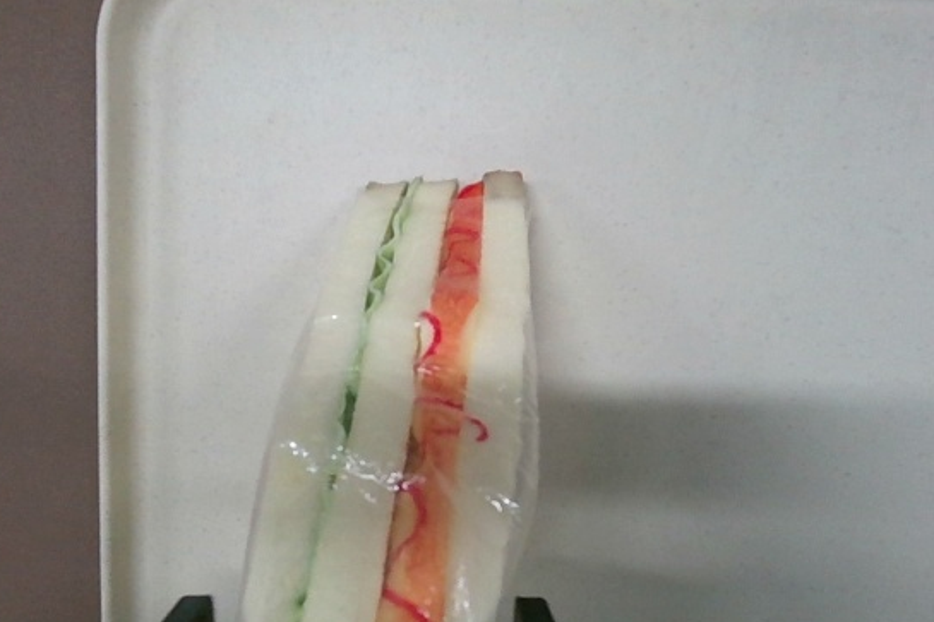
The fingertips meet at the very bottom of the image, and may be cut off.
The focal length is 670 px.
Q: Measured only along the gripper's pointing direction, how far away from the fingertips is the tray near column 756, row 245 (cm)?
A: That'd be 4.1cm.
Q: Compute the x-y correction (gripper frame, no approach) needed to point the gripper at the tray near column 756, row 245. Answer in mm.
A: It's 109mm to the right and 93mm up.
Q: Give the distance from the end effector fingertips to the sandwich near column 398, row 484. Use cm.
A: 5.0cm.
